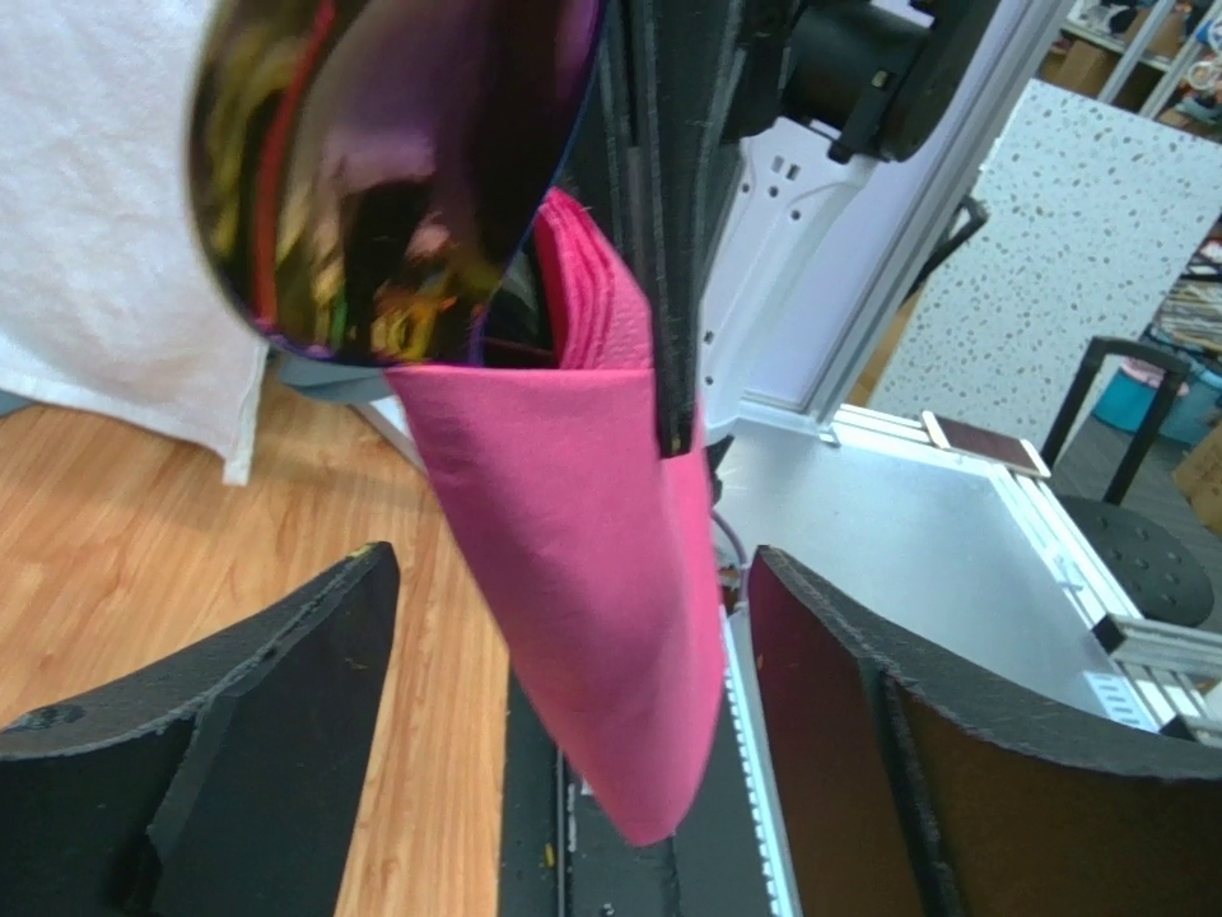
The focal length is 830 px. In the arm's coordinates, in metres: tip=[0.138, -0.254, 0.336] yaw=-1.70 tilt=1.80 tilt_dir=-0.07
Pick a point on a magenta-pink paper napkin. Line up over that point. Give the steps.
Magenta-pink paper napkin: at (578, 513)
Where the gripper would land: (571, 571)
Offset right in the picture: about -0.007 m
Offset up in the picture: about -0.019 m, after correcting for the viewing angle (in raw pixels, the point is above the landing spot)
Picture right, in the arm's axes = (cos(yaw), sin(yaw)) = (cos(-1.70), sin(-1.70)) = (-0.129, -0.992)
Picture up, in the arm's axes = (-sin(yaw), cos(yaw)) = (0.992, -0.129)
Move = offset right * picture right + offset up * picture up = -0.007 * (-0.129, -0.992) + (-0.019) * (0.992, -0.129) = (-0.018, 0.009) m
Goal = tip + move = (0.138, -0.254) + (-0.018, 0.009) = (0.120, -0.245) m
Length of the move = sqrt((-0.018)^2 + 0.009^2) = 0.02012 m
Lined up already (within 0.02 m)? 0.02012 >= 0.02, so no
